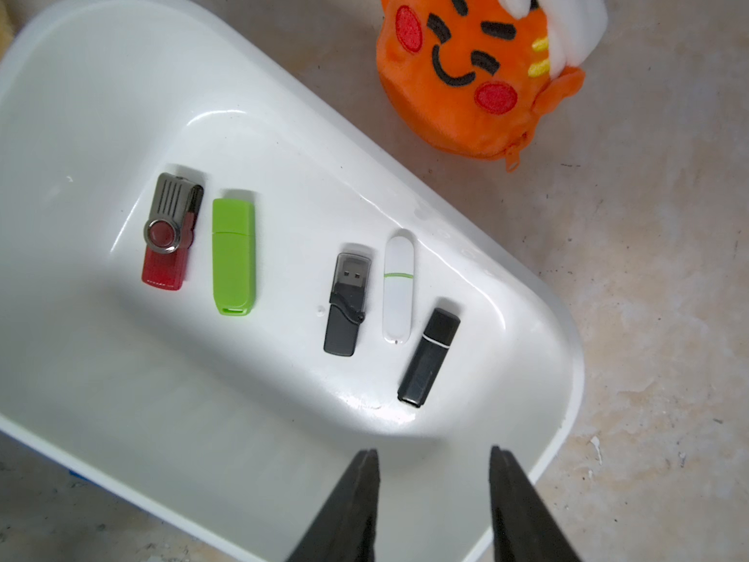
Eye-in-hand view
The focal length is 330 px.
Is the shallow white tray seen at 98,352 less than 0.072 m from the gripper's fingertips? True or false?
False.

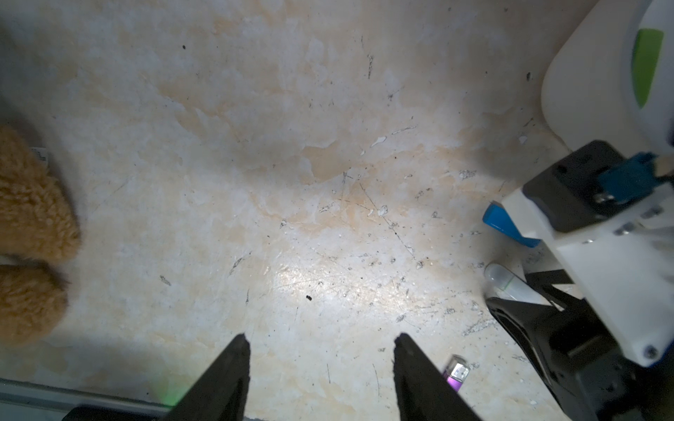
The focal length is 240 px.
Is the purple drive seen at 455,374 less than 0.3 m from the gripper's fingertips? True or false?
True.

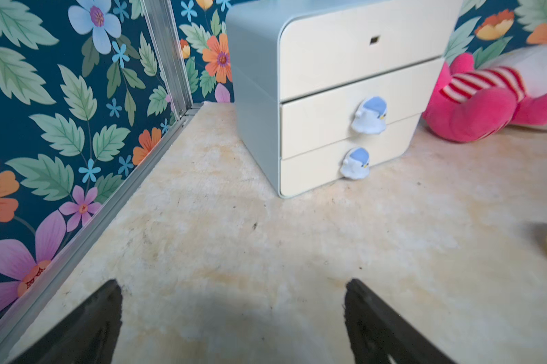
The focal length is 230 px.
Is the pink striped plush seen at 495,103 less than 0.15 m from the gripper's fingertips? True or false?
False.

